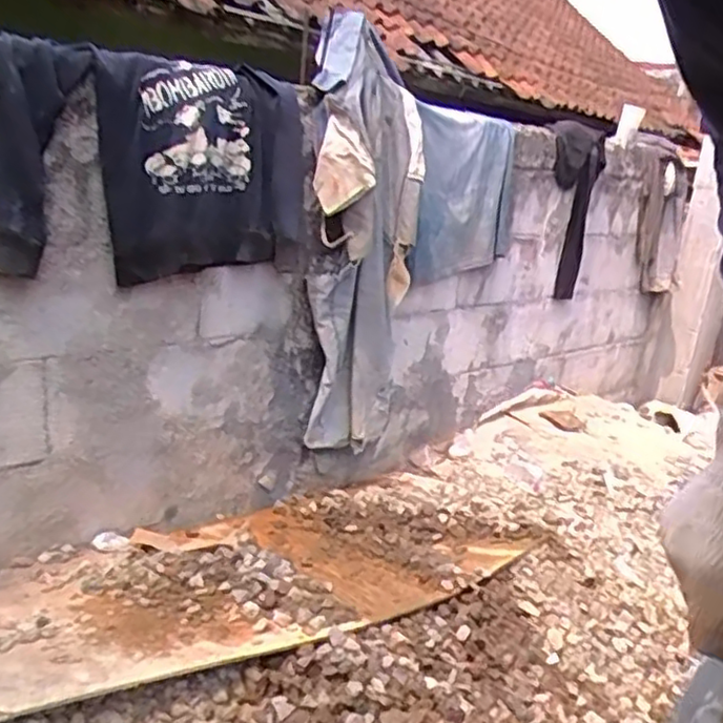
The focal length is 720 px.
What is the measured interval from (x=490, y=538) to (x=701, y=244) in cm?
175.1

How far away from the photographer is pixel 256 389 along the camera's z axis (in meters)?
1.58

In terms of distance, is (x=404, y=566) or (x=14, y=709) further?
(x=404, y=566)

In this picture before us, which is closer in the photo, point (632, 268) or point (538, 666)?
point (538, 666)

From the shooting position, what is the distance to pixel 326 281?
5.100 ft

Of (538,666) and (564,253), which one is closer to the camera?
(538,666)

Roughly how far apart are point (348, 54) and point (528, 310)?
100.5cm

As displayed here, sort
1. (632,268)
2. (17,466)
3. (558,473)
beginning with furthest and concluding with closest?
1. (632,268)
2. (558,473)
3. (17,466)

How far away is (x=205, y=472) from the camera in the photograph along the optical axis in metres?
1.55

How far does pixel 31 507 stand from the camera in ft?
4.28

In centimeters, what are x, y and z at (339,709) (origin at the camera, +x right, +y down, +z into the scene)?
(-3.0, 48.6, 100.7)

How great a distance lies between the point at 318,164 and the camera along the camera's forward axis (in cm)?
145.4

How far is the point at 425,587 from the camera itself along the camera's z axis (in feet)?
4.16

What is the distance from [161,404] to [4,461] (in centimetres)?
29.9

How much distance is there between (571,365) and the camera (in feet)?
8.01

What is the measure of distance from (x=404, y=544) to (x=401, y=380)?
1.806 ft

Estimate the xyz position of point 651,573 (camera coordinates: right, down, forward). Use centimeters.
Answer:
(61.2, 44.7, 152.5)

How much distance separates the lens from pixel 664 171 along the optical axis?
94.35 inches

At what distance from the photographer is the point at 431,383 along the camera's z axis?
1.97 metres

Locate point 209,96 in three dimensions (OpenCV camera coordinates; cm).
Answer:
(-27.1, -47.4, 128.9)

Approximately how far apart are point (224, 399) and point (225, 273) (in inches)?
10.81

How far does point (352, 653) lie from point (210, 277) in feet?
2.43

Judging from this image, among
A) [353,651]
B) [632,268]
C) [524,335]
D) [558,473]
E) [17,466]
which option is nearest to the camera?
[353,651]
